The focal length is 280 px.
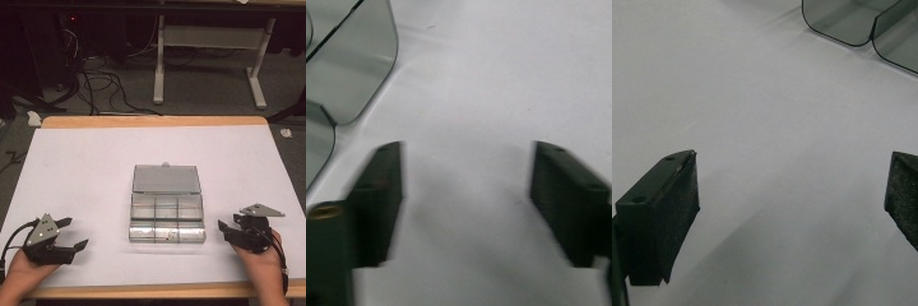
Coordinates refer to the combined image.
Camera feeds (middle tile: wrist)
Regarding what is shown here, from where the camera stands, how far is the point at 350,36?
11.9 cm

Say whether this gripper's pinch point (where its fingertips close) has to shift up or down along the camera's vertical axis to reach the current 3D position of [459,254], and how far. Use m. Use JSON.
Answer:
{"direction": "down", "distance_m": 0.032}

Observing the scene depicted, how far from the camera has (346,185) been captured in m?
0.120

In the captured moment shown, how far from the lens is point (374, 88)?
146 millimetres

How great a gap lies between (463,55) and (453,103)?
0.035m

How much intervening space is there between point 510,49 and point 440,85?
46mm

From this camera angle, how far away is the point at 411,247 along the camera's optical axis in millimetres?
106

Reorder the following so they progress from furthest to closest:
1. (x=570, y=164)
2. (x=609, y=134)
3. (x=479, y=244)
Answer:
(x=609, y=134) > (x=479, y=244) > (x=570, y=164)

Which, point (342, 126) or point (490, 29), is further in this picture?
point (490, 29)

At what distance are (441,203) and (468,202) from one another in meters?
0.011

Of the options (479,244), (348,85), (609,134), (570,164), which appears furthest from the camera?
(348,85)

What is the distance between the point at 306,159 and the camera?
12.5 cm

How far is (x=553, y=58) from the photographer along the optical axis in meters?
0.152

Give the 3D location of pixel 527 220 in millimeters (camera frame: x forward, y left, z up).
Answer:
(110, -27, -26)

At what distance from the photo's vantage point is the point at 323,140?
0.130 metres

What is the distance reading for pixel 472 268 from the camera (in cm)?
10.2

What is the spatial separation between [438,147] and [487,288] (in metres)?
0.062

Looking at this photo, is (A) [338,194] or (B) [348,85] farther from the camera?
(B) [348,85]

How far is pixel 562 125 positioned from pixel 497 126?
0.098 ft

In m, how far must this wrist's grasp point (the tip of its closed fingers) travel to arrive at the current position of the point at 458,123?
0.030

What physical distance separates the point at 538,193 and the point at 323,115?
3.64 inches

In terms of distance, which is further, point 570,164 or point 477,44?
point 477,44

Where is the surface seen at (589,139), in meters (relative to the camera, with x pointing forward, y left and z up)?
(0.126, -0.058, 0.006)

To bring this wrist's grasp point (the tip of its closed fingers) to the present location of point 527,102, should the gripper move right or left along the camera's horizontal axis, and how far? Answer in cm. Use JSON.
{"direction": "right", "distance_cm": 3.0}

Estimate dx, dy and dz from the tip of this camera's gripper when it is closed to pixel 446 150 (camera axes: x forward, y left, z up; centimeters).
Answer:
(1.4, 0.8, 0.7)

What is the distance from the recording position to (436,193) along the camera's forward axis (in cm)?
11.7

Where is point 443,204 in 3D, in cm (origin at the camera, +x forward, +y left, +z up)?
(11.4, 0.7, -2.1)
